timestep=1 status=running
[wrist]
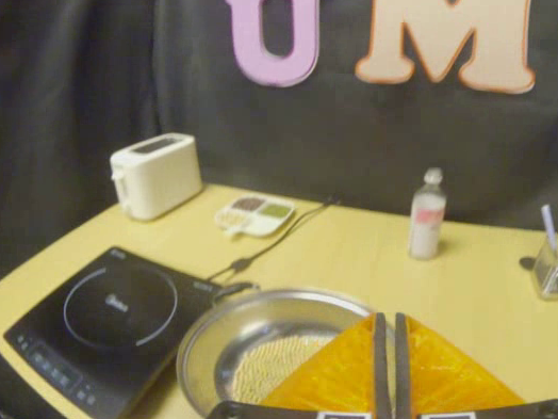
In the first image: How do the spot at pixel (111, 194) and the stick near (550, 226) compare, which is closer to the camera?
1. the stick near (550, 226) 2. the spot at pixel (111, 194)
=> 1
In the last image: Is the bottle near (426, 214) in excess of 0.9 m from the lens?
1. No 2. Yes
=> 1
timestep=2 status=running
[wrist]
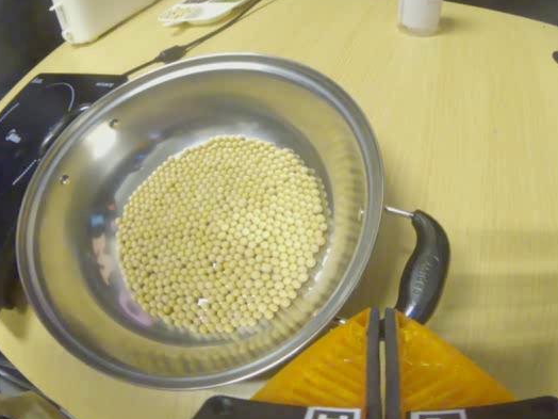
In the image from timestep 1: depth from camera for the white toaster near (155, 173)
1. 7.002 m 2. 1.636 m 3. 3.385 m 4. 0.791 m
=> 4
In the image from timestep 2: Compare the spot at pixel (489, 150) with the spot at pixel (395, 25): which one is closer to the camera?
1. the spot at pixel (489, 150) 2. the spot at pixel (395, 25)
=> 1
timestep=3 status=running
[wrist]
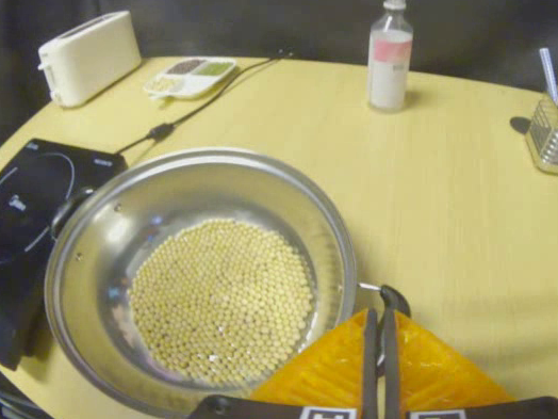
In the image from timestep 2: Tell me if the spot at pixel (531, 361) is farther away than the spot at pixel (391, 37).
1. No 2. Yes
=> 1
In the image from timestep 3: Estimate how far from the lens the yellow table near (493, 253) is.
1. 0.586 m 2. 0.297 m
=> 2
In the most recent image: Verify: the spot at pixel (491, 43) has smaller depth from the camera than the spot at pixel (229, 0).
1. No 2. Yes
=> 2
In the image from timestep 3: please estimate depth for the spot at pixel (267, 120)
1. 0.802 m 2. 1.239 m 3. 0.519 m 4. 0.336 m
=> 3
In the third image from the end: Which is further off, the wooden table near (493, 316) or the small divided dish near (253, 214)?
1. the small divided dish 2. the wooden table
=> 1
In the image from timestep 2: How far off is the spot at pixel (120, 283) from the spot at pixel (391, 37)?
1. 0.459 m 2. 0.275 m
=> 1
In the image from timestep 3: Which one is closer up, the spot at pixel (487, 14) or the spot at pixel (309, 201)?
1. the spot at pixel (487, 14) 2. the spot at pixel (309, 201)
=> 2
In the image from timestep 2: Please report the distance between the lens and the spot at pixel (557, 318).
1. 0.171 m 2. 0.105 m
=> 1
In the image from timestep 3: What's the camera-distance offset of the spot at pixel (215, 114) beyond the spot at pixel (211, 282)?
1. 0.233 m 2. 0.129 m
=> 1
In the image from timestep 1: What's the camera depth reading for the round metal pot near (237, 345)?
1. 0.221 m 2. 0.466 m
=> 2
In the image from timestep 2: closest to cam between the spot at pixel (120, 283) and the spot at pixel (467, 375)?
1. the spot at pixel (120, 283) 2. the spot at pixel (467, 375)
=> 2
